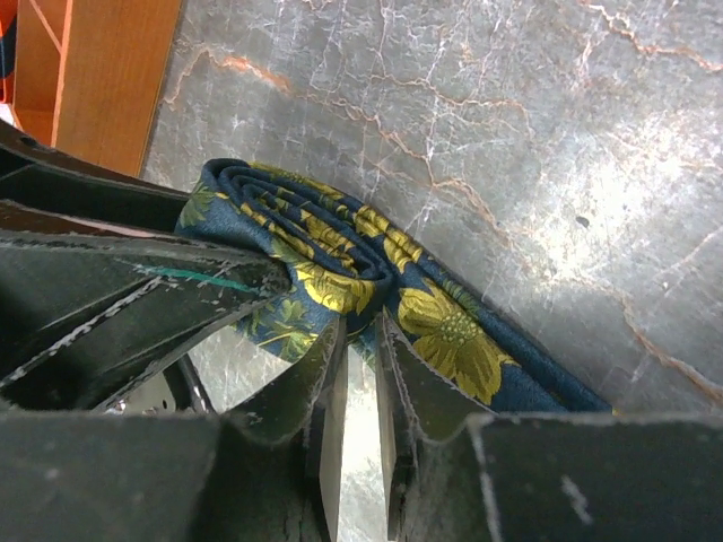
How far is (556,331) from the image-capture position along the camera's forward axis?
0.13m

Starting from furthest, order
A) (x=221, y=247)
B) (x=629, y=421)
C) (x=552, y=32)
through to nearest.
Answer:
(x=221, y=247) → (x=552, y=32) → (x=629, y=421)

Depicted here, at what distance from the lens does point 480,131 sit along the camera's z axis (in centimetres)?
13.7

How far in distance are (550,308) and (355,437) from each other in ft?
0.32

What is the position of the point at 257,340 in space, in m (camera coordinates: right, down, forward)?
(-0.034, 0.023, 0.161)

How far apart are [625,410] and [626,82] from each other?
7.7cm

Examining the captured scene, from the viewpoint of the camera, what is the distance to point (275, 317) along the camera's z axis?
0.15 m

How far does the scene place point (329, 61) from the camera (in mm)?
177

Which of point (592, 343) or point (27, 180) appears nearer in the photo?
point (592, 343)

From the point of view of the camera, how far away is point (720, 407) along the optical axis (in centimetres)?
10.4

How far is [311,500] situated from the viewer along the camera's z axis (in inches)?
2.60

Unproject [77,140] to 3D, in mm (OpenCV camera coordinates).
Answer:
(-156, -72, 268)

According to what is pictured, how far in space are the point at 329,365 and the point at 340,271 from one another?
0.05 metres

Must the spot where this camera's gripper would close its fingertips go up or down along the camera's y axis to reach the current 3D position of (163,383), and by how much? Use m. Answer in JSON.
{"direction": "down", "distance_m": 0.049}

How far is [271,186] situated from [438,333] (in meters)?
0.07

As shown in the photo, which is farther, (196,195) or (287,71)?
(287,71)

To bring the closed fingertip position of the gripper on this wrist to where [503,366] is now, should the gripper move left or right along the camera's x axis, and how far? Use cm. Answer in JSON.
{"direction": "right", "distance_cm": 3.8}

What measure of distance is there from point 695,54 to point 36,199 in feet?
0.58

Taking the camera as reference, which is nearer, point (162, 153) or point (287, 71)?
point (287, 71)

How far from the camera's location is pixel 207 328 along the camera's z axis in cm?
14.8

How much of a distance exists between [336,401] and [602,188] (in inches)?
3.16

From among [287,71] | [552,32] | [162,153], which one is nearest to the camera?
[552,32]

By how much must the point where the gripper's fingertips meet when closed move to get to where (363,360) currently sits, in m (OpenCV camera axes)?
(0.001, 0.016, 0.031)

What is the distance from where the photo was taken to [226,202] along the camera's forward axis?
13.9 centimetres

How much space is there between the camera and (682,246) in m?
0.11

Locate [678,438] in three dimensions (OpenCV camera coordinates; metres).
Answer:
(0.022, 0.012, 0.033)

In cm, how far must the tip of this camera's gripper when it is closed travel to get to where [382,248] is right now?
2.7
